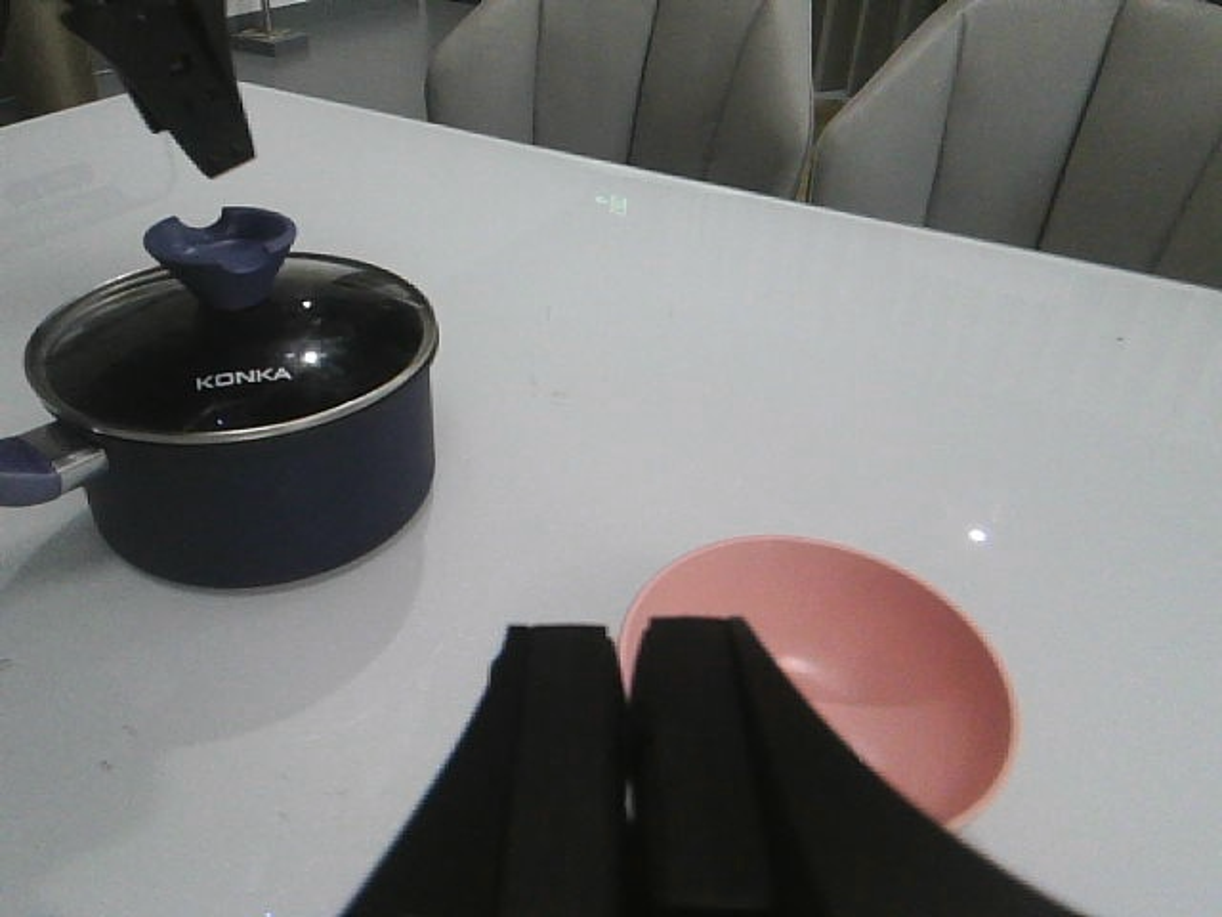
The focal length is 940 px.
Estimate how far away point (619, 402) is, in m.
0.566
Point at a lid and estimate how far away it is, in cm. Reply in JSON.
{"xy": [149, 362], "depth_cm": 38.9}
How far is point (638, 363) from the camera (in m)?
0.607
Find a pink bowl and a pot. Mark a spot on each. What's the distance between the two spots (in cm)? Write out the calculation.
Pink bowl: pixel (881, 654), depth ≈ 37.0 cm
Pot: pixel (235, 390), depth ≈ 37.8 cm
Difference in the image plane ≈ 27.6 cm
Depth difference = 37.8 − 37.0 = 0.8 cm
Distance = √(difference in the image plane² + depth difference²) = √(27.6² + 0.8²) = 27.6 cm
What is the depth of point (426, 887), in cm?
6.6
